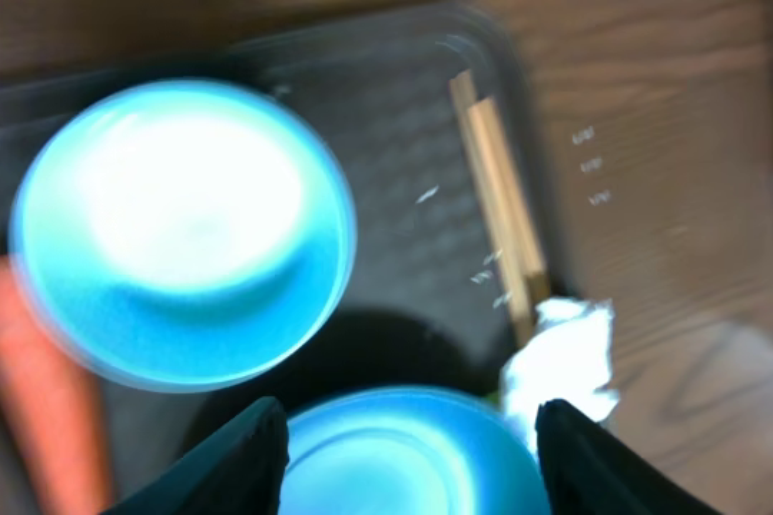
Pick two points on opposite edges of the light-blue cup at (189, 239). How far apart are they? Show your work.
Physical size ≈ 12.0 cm
Edges: (80, 115), (290, 353)
Size in pixels = √((290 - 80)² + (353 - 115)²) = 317 px
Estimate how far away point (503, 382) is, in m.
0.290
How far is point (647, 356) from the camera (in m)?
0.334
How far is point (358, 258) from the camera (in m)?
0.253
